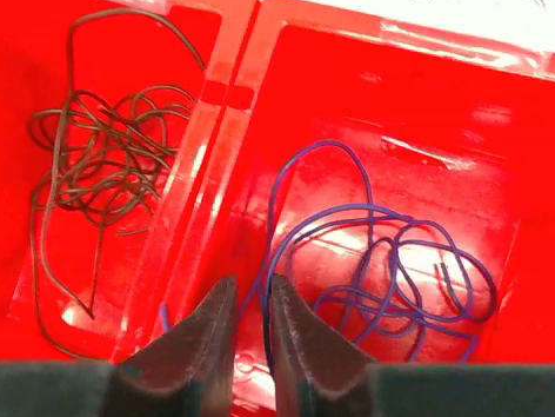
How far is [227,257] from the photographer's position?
6.36 inches

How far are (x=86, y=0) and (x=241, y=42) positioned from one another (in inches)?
2.42

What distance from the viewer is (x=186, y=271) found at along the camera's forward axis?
0.454 ft

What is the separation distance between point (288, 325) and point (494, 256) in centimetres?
12.6

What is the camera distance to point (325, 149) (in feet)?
0.695

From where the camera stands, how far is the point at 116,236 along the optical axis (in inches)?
8.91

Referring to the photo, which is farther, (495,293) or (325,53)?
(495,293)

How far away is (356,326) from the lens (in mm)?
200

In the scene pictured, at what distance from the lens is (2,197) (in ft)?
0.678

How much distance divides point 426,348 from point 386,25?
9.1 cm

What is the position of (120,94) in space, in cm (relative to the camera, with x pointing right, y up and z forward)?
(-8.0, 5.7, 23.2)

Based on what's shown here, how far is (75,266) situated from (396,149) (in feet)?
0.543

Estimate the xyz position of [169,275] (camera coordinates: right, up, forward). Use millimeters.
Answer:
(-33, -20, 140)

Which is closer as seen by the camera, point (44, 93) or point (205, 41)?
point (205, 41)

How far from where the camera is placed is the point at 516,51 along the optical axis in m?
0.130

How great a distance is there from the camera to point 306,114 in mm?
203
